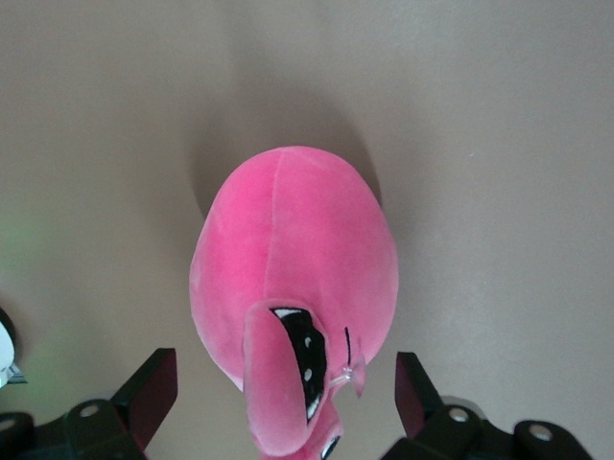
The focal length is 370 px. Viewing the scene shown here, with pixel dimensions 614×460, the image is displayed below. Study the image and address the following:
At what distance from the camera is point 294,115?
273mm

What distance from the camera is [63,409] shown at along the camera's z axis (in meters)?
0.504

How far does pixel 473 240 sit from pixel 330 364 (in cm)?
16.6

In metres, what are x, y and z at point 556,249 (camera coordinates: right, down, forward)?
(0.187, 0.012, 0.279)

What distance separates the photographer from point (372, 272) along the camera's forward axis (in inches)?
8.38

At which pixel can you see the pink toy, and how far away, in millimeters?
(293,297), 184 millimeters

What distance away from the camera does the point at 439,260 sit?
301 mm

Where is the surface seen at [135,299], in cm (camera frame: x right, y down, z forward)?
(-18.2, 6.8, 38.7)

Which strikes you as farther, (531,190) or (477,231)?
(477,231)

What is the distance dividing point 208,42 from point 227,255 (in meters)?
0.160

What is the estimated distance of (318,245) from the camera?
0.646 feet

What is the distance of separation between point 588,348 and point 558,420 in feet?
0.292

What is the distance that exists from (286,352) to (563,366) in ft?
0.976

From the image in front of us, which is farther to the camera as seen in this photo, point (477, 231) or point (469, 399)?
point (469, 399)

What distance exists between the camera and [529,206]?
269 millimetres

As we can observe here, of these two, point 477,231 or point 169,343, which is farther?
point 169,343

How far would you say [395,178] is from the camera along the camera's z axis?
279mm

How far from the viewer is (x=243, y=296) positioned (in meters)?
0.197
